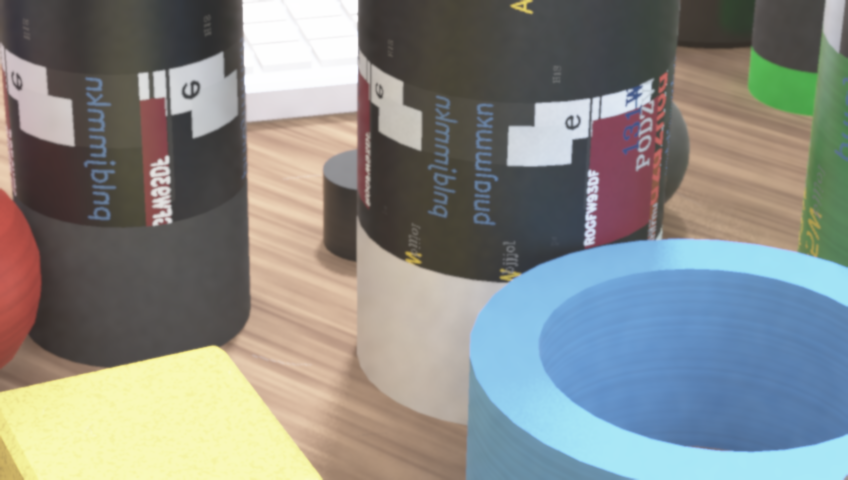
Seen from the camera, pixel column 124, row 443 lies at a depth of 17.1 inches.
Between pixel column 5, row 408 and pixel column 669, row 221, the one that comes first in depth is pixel column 5, row 408.
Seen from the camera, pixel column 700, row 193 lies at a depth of 24.0 inches.
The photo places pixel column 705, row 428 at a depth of 19.0 inches.
